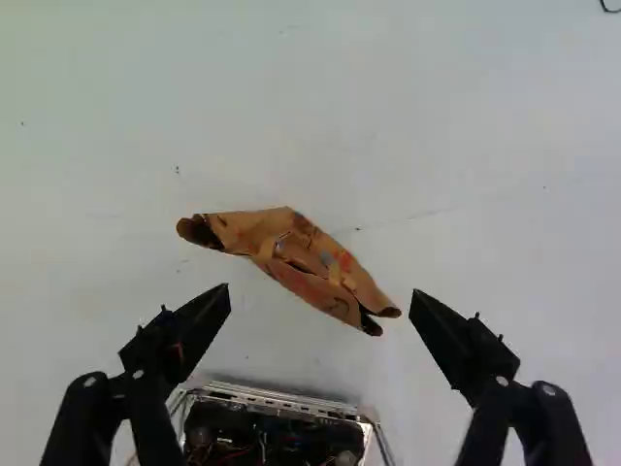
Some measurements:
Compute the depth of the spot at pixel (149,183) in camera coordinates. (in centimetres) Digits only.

62.5

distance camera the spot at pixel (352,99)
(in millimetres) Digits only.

650

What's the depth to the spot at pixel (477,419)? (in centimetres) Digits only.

8.8

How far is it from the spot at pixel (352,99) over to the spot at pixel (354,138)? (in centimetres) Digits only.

10.5

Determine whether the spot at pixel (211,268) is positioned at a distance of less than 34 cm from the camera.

no

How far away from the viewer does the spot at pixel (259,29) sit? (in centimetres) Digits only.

61.1

